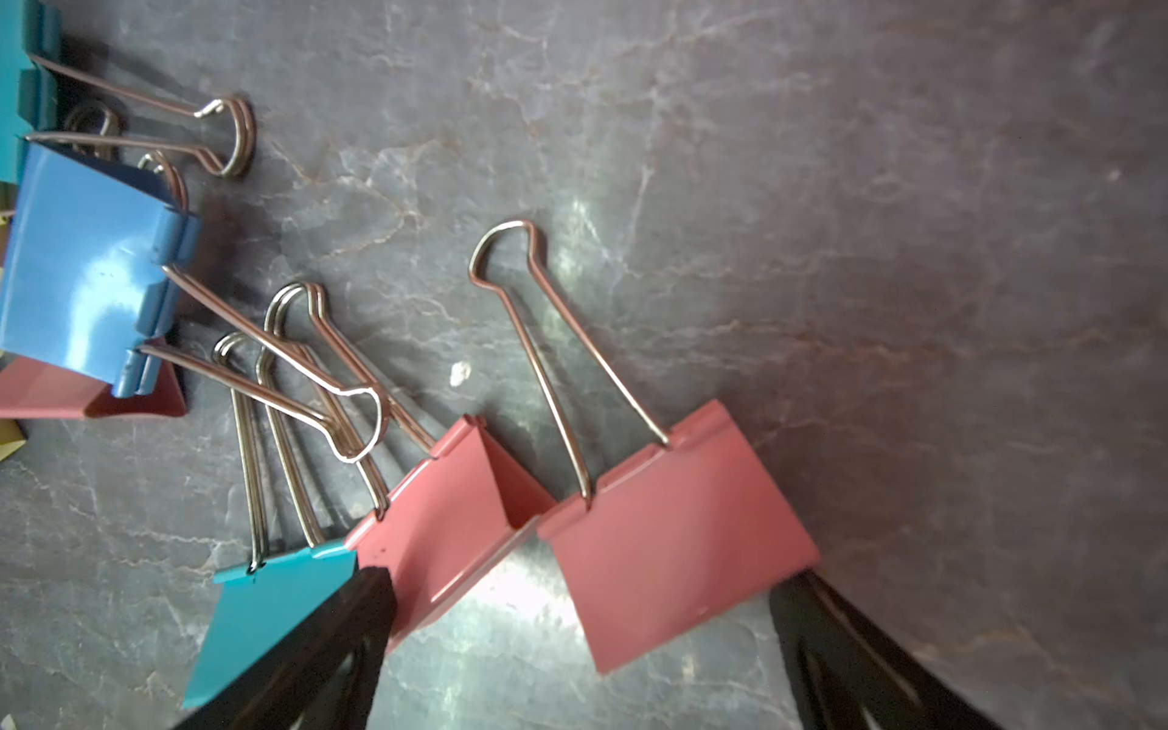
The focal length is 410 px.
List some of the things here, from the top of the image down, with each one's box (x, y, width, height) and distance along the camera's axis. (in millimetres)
- pink binder clip: [470, 220, 349, 453], 89 mm
- pink binder clip: [265, 283, 290, 367], 100 mm

